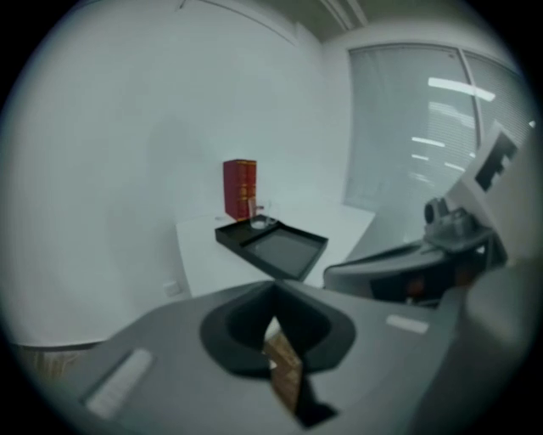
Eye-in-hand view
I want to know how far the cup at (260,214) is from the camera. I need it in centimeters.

44.2

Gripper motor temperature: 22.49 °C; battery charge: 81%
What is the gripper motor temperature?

The gripper motor temperature is 22.49 °C.

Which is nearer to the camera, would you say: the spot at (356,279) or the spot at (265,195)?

spot at (356,279)

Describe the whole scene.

A white table stands by a plain white wall, holding a black tray, a clear glass and an upright red object with gold markings. A large glass panel on the right reflects ceiling lights. Grey and black equipment fills the foreground, with part of another device and a black-and-white marker on the right.

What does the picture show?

A wide-angle robot camera view shows a white table in a corner with a black tray, a clear glass and a red book-like object on it.

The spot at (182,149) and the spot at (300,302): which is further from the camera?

spot at (182,149)

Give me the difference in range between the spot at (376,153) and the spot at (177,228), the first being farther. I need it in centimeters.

31.2

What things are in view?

A red book-like object, a clear glass, a black tray, a white table, white walls, a glass panel and grey and black robot or gripper parts.

